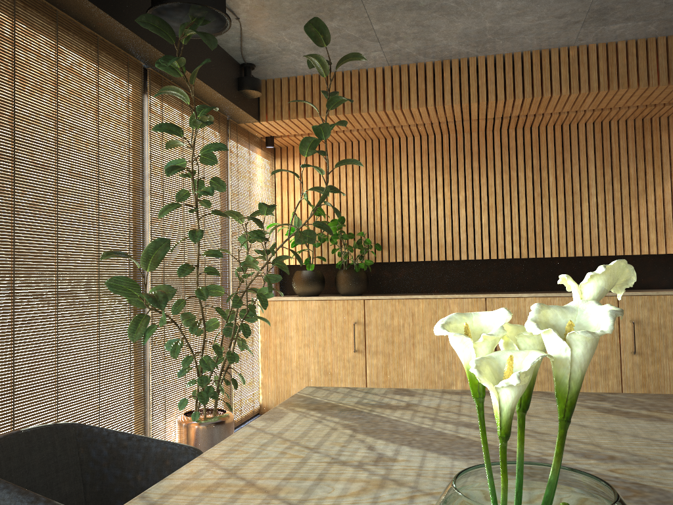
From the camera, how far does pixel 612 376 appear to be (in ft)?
18.1

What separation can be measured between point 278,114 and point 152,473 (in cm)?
428

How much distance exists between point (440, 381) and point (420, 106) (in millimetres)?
2719

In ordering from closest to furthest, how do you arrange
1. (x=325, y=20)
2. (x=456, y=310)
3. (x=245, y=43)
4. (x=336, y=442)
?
(x=336, y=442), (x=325, y=20), (x=245, y=43), (x=456, y=310)

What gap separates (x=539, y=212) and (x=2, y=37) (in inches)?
204

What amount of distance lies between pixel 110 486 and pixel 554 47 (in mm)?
4965

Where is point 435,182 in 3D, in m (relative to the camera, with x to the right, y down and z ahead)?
(1.12, -0.79, 6.59)

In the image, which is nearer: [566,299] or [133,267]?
[133,267]

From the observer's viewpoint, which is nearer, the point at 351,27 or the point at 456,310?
the point at 351,27

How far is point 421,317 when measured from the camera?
5.97 metres

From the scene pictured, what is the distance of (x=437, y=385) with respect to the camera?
5907mm

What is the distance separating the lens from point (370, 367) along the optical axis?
19.9 ft

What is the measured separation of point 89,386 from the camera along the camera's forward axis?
3578mm

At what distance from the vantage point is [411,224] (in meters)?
6.64

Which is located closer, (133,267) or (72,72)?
(72,72)

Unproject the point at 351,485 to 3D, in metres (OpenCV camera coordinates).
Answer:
(0.04, 0.59, 1.49)

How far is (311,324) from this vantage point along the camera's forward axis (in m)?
6.24

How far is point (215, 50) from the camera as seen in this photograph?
4959mm

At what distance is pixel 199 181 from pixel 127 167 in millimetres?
518

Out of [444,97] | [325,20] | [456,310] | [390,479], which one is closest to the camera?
[390,479]

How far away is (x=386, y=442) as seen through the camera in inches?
73.8

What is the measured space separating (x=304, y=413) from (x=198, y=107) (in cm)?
239

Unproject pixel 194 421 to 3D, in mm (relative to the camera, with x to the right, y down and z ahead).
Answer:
(-1057, 1263, 4351)
